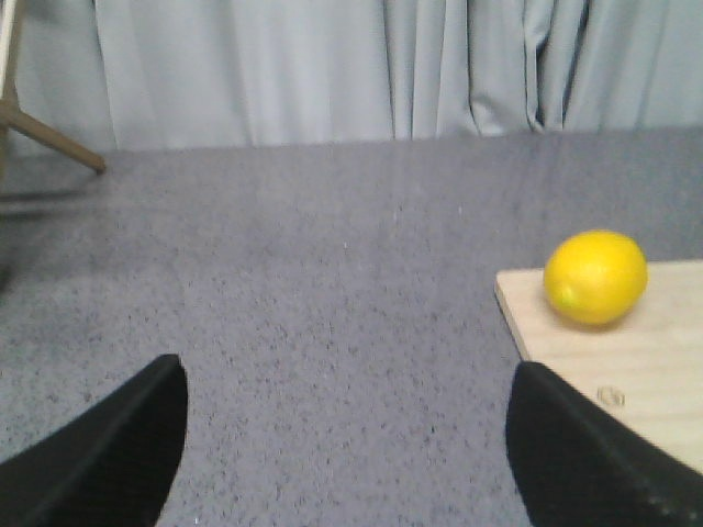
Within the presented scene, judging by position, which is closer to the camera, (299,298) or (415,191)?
(299,298)

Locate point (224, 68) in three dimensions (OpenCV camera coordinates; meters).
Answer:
(-0.163, -0.221, 0.693)

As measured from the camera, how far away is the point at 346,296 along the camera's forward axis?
0.48 m

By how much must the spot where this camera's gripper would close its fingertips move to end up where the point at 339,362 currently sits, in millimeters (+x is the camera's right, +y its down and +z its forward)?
(-9, 60, 301)

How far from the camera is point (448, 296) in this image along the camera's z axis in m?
0.47

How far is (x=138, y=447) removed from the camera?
0.290 ft

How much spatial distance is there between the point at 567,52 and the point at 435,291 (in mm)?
398

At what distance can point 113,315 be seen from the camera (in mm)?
471

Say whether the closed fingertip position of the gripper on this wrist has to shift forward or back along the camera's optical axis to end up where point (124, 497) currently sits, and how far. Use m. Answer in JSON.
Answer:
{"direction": "back", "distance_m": 0.033}

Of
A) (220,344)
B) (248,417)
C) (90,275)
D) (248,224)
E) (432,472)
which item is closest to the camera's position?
(432,472)

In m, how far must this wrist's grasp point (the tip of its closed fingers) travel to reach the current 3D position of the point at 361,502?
0.24

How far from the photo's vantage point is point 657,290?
0.45 metres

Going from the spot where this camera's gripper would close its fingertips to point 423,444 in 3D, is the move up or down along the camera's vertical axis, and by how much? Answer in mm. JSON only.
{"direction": "down", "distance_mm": 100}

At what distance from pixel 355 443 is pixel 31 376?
257 millimetres

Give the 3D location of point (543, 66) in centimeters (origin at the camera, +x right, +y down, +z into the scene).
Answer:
(24.5, -22.5, 70.0)

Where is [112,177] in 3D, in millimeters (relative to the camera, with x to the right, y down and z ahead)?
(-300, -81, 683)

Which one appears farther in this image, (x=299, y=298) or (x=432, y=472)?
(x=299, y=298)

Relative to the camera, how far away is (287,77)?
0.71 metres

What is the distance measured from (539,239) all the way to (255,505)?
1.181 ft

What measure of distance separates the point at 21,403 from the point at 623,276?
0.44 metres

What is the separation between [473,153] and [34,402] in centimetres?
55.0

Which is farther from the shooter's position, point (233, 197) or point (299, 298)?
point (233, 197)

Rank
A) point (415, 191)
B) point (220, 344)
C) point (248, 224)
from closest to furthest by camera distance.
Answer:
point (220, 344), point (248, 224), point (415, 191)

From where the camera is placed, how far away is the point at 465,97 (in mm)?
729

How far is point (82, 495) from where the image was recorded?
70 mm

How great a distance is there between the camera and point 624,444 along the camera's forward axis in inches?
3.23

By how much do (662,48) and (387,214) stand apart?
45.4 centimetres
